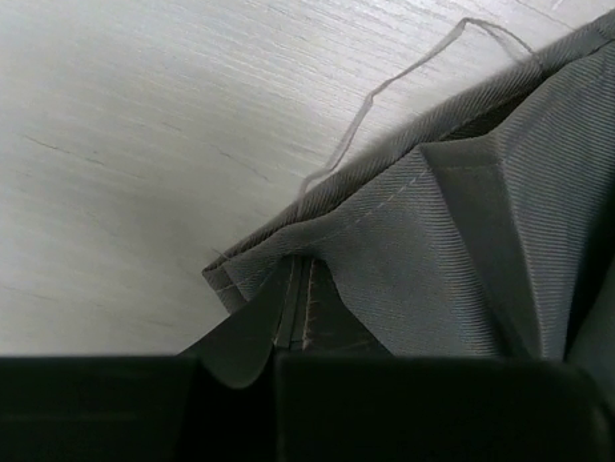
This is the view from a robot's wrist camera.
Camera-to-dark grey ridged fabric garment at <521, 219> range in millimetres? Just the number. 131
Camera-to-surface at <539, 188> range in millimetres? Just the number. 132
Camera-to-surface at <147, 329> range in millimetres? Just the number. 156
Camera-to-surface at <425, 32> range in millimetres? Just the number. 133
